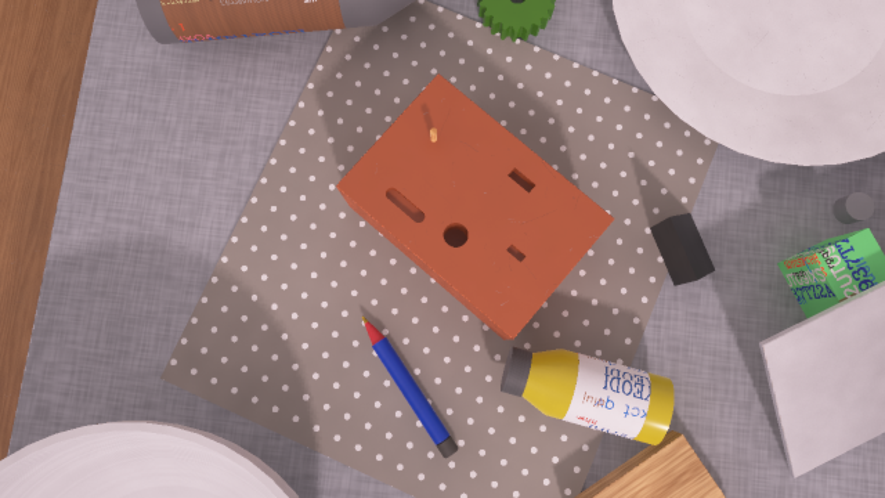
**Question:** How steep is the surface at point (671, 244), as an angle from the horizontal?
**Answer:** 90 deg

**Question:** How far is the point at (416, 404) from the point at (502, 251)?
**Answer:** 12.0 cm

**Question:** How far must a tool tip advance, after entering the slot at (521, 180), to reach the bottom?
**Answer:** 0.9 cm

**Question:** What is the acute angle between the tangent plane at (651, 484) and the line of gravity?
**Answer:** 90 deg

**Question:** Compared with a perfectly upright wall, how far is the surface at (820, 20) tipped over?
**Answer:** 90 deg

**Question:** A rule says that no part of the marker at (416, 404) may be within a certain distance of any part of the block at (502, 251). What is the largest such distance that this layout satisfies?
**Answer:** 5.0 cm

